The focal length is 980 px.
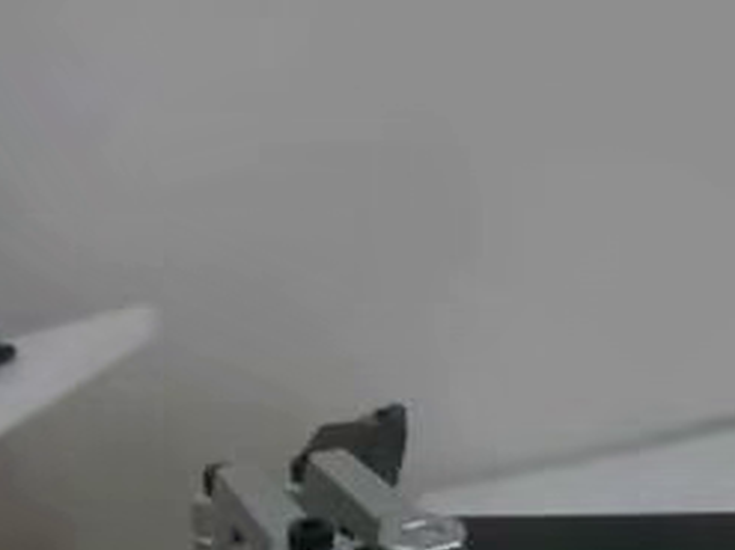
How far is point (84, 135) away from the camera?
764mm

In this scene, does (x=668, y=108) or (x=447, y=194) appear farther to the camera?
(x=447, y=194)

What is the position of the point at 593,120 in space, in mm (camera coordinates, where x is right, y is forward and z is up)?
(154, 650, 106)

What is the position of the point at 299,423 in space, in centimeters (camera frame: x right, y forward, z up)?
(-4.8, 77.8, -11.1)

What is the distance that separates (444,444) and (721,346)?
0.22 m

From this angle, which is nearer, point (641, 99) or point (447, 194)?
point (641, 99)

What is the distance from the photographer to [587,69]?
642mm

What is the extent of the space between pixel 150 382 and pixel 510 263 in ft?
0.98

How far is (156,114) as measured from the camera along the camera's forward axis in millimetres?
743

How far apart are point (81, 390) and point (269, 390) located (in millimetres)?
153

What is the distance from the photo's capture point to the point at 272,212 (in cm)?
73.8

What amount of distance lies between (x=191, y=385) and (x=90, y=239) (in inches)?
5.26

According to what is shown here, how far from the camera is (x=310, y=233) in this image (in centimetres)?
73.4

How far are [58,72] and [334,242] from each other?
0.24 metres

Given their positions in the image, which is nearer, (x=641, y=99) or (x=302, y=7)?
(x=641, y=99)

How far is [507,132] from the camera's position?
671 mm

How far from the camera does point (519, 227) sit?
687 mm

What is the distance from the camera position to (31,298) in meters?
0.81

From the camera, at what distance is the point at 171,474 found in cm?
82.0

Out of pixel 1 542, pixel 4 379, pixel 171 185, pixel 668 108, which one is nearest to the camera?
pixel 4 379

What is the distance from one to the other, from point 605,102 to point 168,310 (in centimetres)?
36.5

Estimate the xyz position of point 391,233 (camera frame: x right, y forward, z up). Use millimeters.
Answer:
(19, 715, 31)

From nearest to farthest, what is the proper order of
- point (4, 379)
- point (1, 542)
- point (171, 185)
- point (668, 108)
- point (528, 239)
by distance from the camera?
point (4, 379), point (668, 108), point (528, 239), point (171, 185), point (1, 542)
